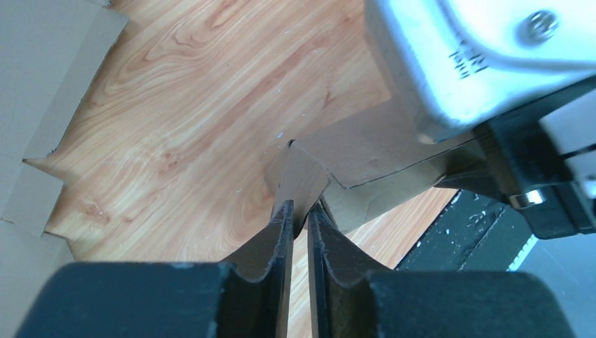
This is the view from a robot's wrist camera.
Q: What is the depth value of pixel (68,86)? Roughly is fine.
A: I'd estimate 12 inches.
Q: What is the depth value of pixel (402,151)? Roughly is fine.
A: I'd estimate 6 inches.
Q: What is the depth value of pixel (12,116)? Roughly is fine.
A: I'd estimate 12 inches.
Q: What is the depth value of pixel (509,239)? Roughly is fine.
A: I'd estimate 16 inches.
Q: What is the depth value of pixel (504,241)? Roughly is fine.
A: I'd estimate 16 inches.
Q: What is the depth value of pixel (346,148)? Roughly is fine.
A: I'd estimate 6 inches.
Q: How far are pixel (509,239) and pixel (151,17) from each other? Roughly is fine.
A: approx 20 inches
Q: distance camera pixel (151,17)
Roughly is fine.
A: About 13 inches from the camera.
